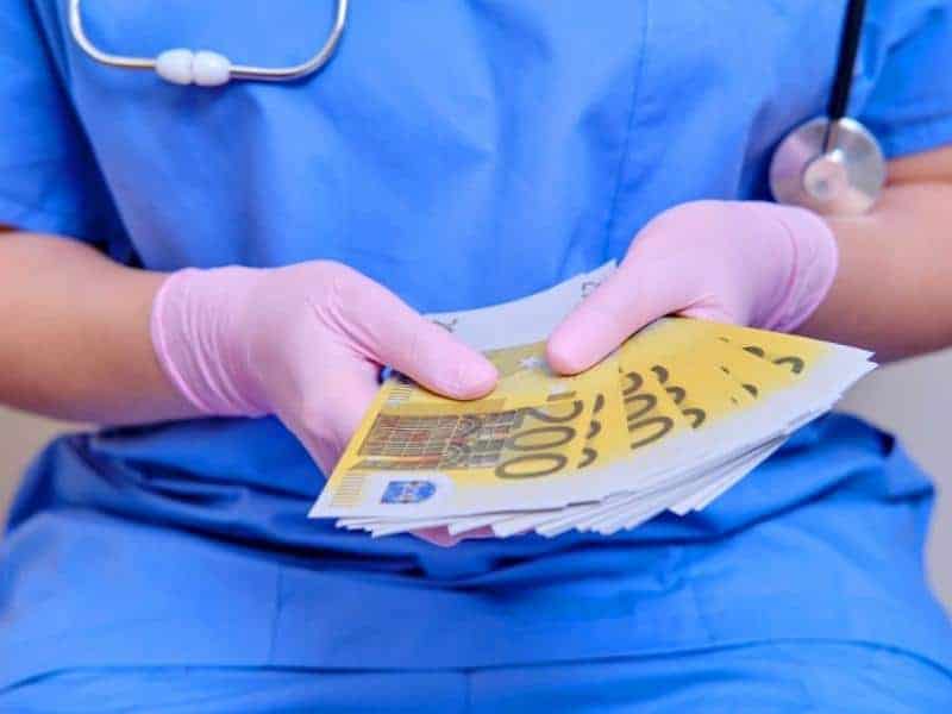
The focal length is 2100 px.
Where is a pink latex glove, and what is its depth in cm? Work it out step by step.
Pixel: (304, 349)
Opposite edges: (151, 320), (492, 387)
Span in the image = sqrt((492 - 151)**2 + (387 - 320)**2) = 348 px
True span ~ 13.0 cm
Depth = focal length * true span / span in the image = 2100 * 13.0 / 348 = 78.4 cm
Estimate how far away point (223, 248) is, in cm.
87.9
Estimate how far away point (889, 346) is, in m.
0.948
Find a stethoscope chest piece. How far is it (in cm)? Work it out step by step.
Pixel: (828, 168)
Opposite edges: (770, 169), (884, 167)
Span in the image = sqrt((884 - 770)**2 + (169 - 167)**2) = 114 px
True span ~ 4.9 cm
Depth = focal length * true span / span in the image = 2100 * 4.9 / 114 = 90.3 cm
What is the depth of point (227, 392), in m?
0.847
